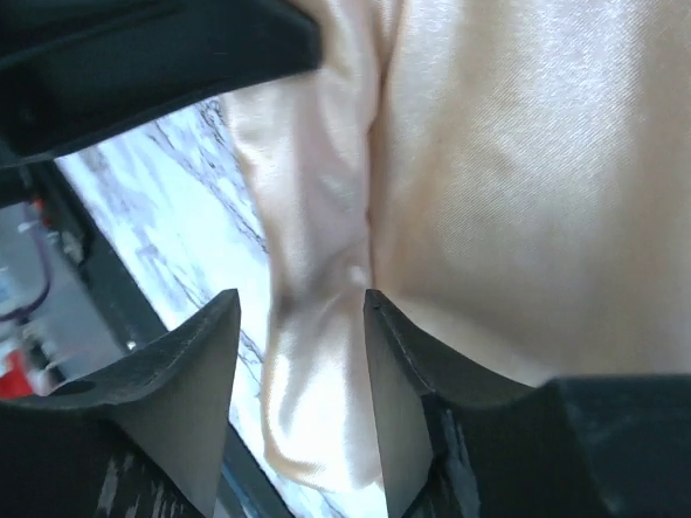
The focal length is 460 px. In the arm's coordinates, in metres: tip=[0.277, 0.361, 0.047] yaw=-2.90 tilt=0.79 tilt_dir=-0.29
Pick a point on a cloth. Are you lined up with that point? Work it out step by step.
Cloth: at (478, 161)
Spot straight below the gripper: (301, 300)
Gap right in the image ≈ 0.041 m
Gap up in the image ≈ 0.048 m
Image right, in the arm's axes = (cos(yaw), sin(yaw)) = (cos(-2.90), sin(-2.90)) = (-0.971, -0.239)
Image up, in the arm's axes = (-sin(yaw), cos(yaw)) = (0.239, -0.971)
Move = gap right * image right + gap up * image up = 0.041 * (-0.971, -0.239) + 0.048 * (0.239, -0.971) = (-0.028, -0.056) m
New position = tip + move = (0.277, 0.361) + (-0.028, -0.056) = (0.249, 0.305) m
Distance to move = sqrt((-0.028)^2 + (-0.056)^2) = 0.063 m
Lined up (within 0.02 m)? 0.063 >= 0.02, so no
